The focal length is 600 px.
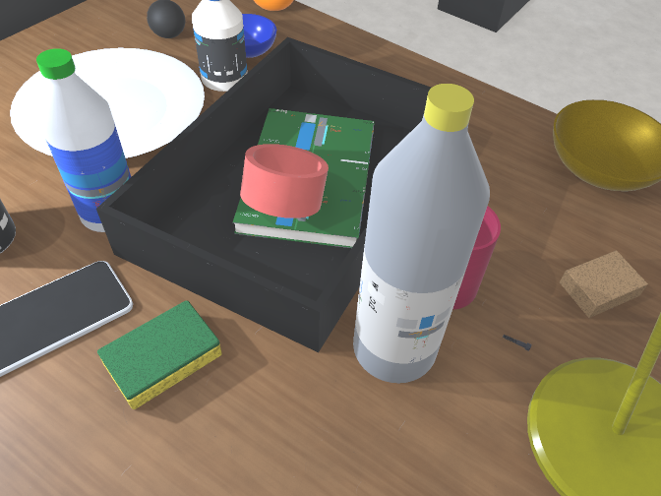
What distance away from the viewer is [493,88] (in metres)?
0.916

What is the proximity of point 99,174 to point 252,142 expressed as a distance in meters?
0.225

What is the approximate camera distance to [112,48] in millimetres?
907

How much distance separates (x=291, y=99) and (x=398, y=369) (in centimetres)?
46.2

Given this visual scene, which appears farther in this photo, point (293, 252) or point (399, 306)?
point (293, 252)

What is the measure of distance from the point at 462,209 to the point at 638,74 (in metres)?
2.218

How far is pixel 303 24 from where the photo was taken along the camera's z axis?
1008 millimetres

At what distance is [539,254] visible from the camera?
2.316 feet

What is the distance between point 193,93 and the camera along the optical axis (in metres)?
0.851

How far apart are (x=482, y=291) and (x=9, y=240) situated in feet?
1.731

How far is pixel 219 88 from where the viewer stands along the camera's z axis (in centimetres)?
87.9

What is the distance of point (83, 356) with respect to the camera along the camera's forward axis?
0.605 m

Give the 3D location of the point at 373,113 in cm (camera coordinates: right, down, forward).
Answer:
(6.1, -19.1, 85.3)

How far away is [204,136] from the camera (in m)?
0.738

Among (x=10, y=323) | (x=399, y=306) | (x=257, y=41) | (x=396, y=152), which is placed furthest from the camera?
(x=257, y=41)

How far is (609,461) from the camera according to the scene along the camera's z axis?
53.0 cm

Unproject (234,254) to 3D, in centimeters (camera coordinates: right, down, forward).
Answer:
(-10.8, 0.7, 68.8)

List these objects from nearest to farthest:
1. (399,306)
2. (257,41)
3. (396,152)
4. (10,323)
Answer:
(396,152)
(399,306)
(10,323)
(257,41)

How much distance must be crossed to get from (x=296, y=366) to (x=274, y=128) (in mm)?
341

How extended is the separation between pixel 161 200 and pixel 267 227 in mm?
129

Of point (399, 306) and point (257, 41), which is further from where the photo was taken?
point (257, 41)

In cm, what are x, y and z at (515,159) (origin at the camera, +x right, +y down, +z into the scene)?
(25.5, -12.1, 81.2)
